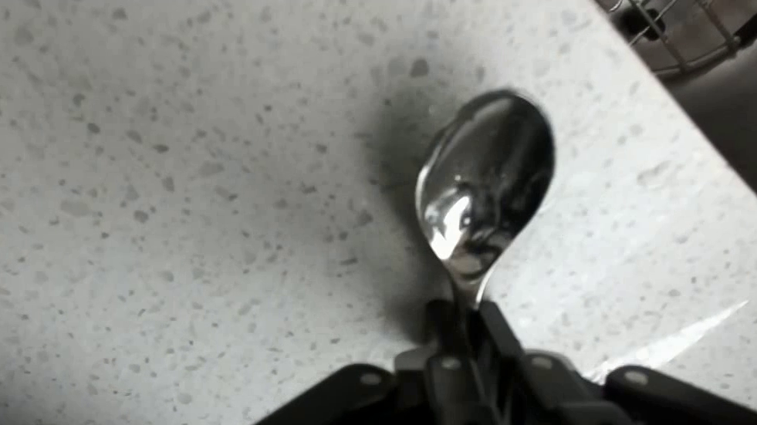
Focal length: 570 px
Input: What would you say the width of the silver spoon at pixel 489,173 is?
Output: 0.029 meters
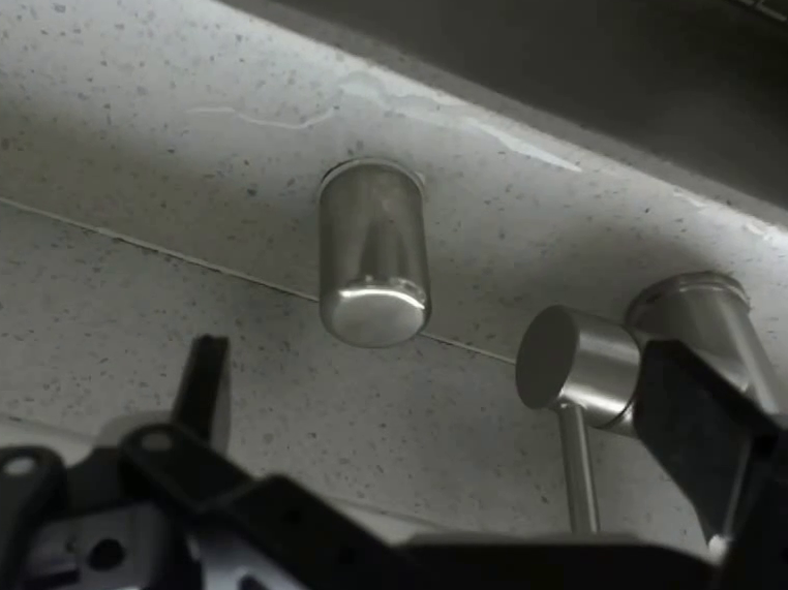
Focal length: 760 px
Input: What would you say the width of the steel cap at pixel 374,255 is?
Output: 0.040 meters
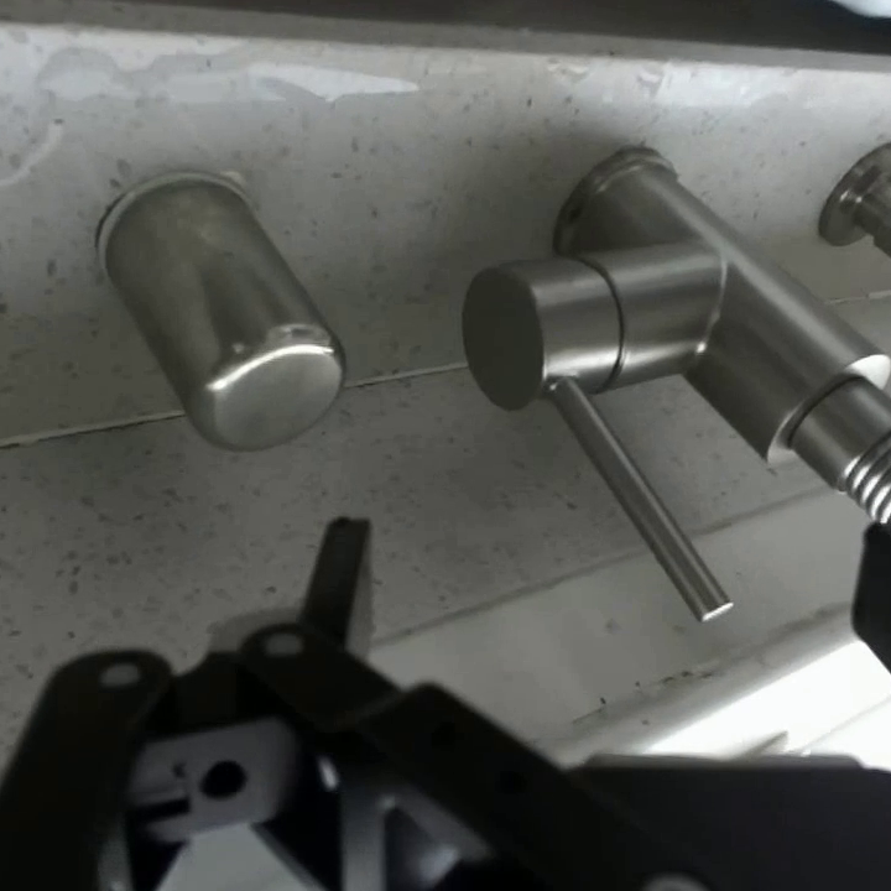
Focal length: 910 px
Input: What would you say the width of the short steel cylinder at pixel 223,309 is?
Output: 0.040 meters
